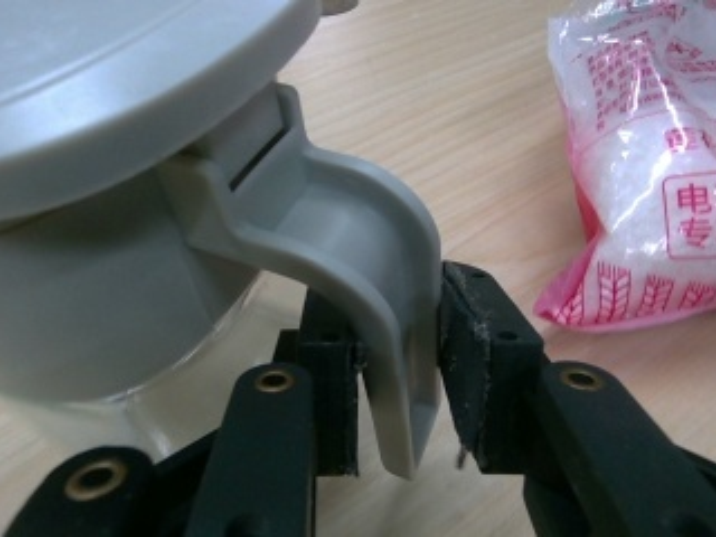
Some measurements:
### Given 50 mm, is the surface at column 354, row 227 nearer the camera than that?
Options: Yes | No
No

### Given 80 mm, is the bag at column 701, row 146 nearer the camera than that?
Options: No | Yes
No

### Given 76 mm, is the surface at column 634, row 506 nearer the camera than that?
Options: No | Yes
Yes

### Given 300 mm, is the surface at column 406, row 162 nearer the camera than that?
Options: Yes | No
Yes

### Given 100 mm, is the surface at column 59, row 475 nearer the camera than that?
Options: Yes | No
Yes

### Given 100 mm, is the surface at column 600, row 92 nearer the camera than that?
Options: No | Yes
No

